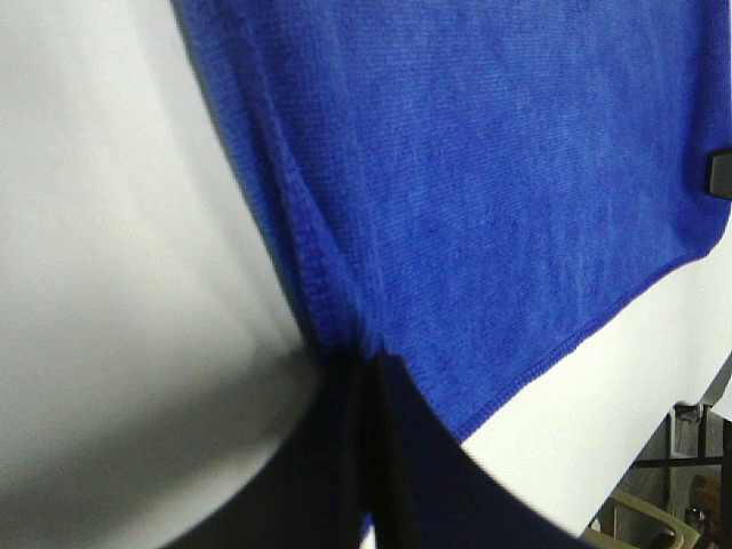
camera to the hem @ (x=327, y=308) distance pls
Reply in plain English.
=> The hem @ (x=327, y=308) appears at a camera distance of 4.7 inches.
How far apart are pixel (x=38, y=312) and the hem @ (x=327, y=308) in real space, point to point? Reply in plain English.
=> Measured in 3D, the distance from pixel (x=38, y=312) to the hem @ (x=327, y=308) is 2.1 inches.
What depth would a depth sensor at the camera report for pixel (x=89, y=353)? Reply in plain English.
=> From the viewpoint of this photo, pixel (x=89, y=353) is 3.5 inches away.
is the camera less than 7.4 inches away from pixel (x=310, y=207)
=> yes
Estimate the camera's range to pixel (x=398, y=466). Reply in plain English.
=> Measured from the camera, pixel (x=398, y=466) is 3.0 inches away.
